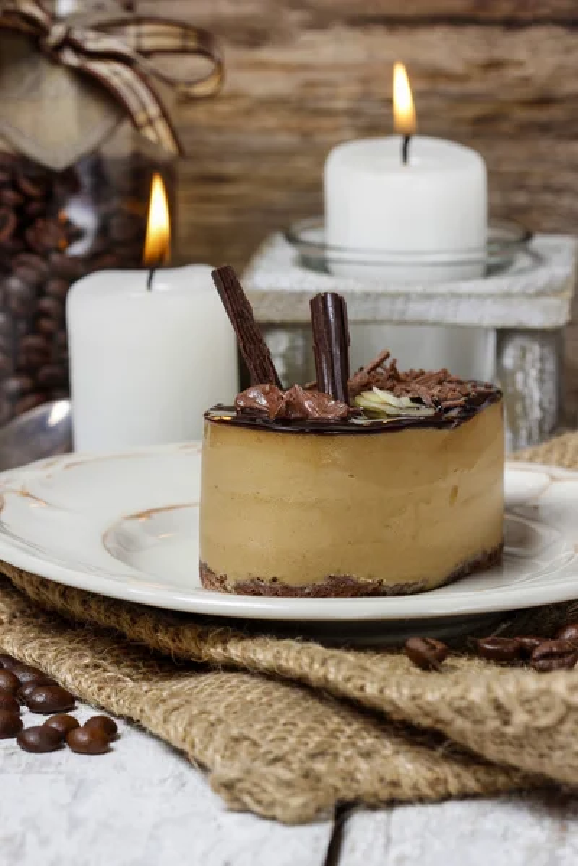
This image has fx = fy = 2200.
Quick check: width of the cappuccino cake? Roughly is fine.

80 millimetres

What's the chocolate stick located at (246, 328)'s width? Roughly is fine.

6 millimetres

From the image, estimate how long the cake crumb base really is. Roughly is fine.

78 millimetres

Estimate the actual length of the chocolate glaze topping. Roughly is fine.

79 millimetres

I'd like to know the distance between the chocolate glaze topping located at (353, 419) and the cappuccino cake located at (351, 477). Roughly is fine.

17 millimetres

